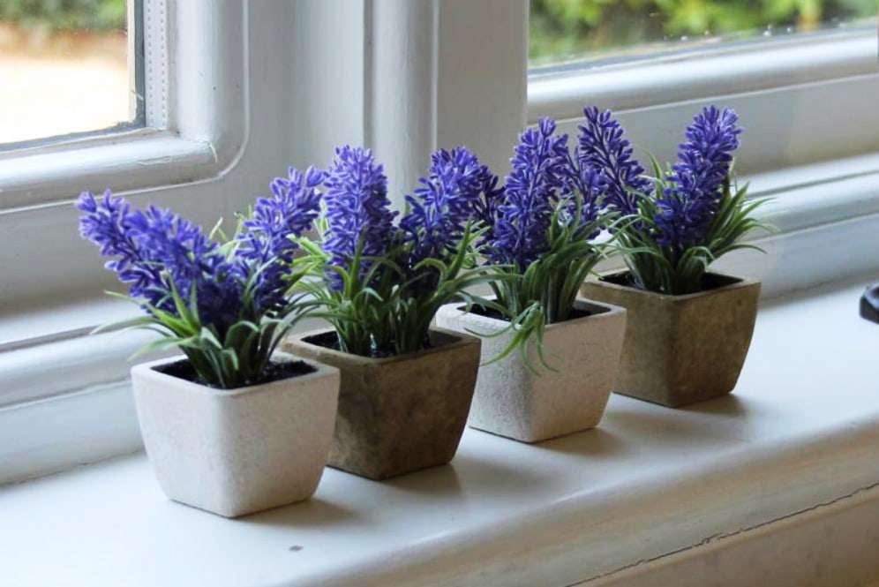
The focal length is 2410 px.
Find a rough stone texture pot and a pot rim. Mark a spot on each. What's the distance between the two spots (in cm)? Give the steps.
Rough stone texture pot: pixel (236, 438), depth ≈ 104.3 cm
Pot rim: pixel (218, 392), depth ≈ 103.5 cm
Offset in the image plane ≈ 2.1 cm
Depth offset = 104.3 - 103.5 = 0.8 cm
Straight-line distance = sqrt(offset in the image plane^2 + depth offset^2) = sqrt(2.1^2 + 0.8^2) = 2.2 cm
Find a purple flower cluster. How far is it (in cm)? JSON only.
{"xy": [199, 259], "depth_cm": 103.1}
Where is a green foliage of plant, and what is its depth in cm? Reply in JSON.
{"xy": [216, 346], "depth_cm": 103.6}
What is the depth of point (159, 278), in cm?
103.3
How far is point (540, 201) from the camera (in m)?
1.138
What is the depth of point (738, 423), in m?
1.217
